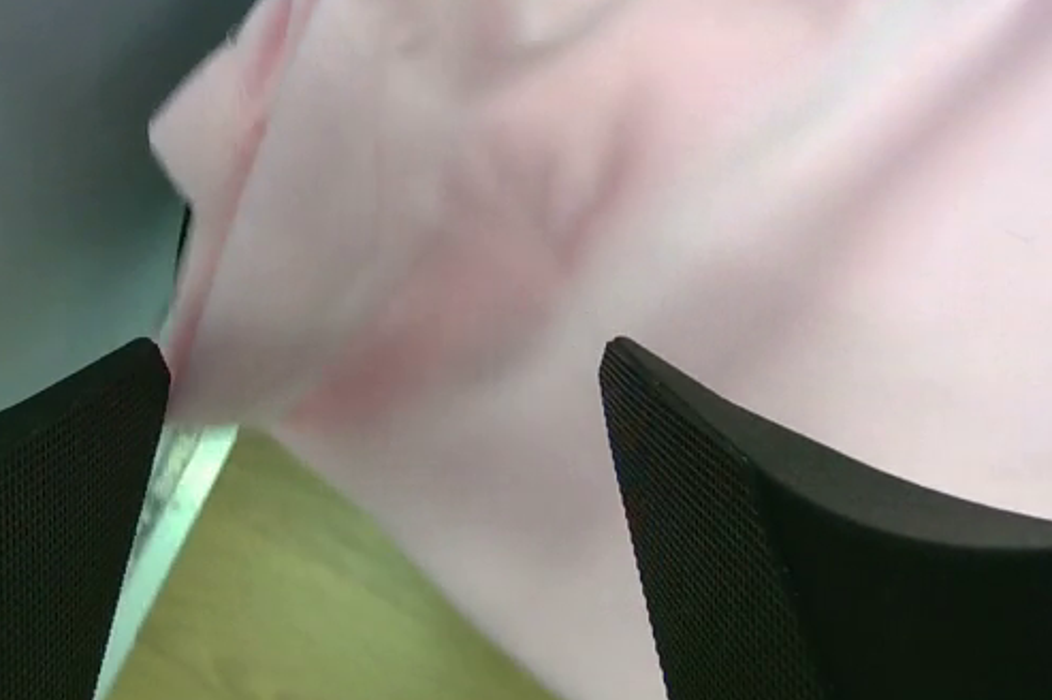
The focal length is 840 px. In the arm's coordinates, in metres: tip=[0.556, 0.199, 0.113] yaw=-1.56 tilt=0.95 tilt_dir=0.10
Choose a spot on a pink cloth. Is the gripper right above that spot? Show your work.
Pink cloth: pixel (675, 41)
Where the gripper would land: (418, 335)
Error right in the image ≈ 0.062 m
Error up in the image ≈ 0.066 m
Image right, in the arm's axes = (cos(yaw), sin(yaw)) = (cos(-1.56), sin(-1.56)) = (0.011, -1.000)
Image up, in the arm's axes = (-sin(yaw), cos(yaw)) = (1.000, 0.011)
Move = error right * image right + error up * image up = 0.062 * (0.011, -1.000) + 0.066 * (1.000, 0.011) = (0.067, -0.061) m
Goal = tip + move = (0.556, 0.199) + (0.067, -0.061) = (0.623, 0.138) m
Distance to move = sqrt(0.067^2 + (-0.061)^2) = 0.091 m
Lined up (within 0.02 m)? 0.091 >= 0.02, so no
